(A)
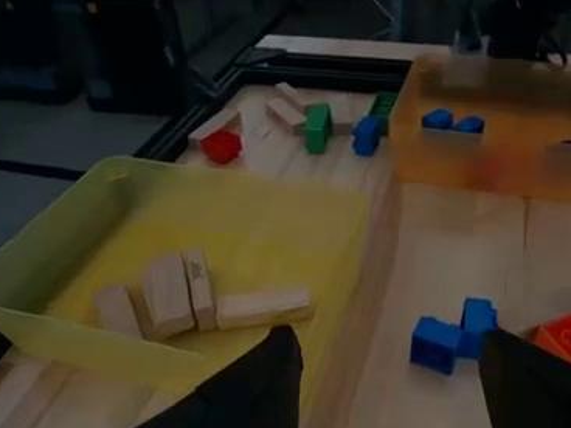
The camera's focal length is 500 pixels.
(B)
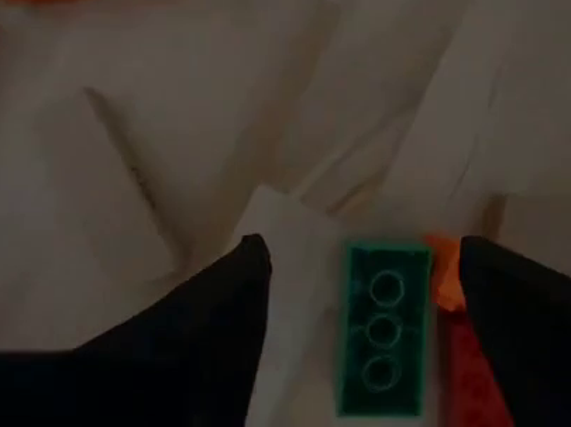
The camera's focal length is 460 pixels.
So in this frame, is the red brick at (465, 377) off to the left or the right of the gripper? right
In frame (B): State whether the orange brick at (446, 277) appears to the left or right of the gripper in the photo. right
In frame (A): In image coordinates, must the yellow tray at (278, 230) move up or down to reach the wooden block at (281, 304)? down
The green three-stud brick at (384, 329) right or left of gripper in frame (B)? right
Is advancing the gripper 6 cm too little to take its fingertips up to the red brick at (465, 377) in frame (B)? No.
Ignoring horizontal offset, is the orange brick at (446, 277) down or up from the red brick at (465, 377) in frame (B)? up
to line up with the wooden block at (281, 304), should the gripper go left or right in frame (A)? left
